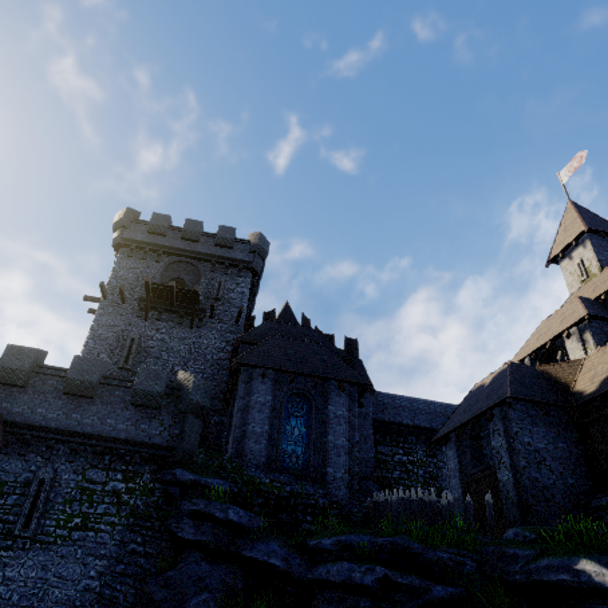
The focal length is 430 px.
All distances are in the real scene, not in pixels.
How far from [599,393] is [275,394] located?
44.9 feet

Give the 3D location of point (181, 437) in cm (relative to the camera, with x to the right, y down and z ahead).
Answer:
(-543, 590, 1797)

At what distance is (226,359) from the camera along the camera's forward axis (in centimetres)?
2742

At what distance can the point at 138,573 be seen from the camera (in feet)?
49.2

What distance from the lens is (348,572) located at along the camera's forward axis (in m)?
12.8

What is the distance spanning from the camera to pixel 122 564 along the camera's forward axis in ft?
49.3

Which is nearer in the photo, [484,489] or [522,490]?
[522,490]

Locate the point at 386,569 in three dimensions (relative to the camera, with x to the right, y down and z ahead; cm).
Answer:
(238, 788, 1246)

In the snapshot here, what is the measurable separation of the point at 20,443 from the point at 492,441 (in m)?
21.0

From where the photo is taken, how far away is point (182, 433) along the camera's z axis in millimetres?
18069

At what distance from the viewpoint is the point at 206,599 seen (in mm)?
14030

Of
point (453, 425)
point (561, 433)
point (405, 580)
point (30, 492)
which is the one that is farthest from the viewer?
point (453, 425)

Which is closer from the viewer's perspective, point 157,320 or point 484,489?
point 484,489

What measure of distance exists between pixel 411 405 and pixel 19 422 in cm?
2882

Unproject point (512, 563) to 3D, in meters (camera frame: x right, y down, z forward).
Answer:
(5.92, 7.50, 12.57)

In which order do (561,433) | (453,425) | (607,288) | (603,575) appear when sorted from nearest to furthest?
1. (603,575)
2. (561,433)
3. (453,425)
4. (607,288)

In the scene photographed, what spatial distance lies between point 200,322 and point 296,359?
9.11 m

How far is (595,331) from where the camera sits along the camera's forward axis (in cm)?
2481

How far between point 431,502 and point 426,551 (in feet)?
14.0

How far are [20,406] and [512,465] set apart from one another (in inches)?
840

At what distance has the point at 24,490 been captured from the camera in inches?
615

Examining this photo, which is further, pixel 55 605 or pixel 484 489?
pixel 484 489

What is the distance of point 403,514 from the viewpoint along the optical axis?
1724 cm
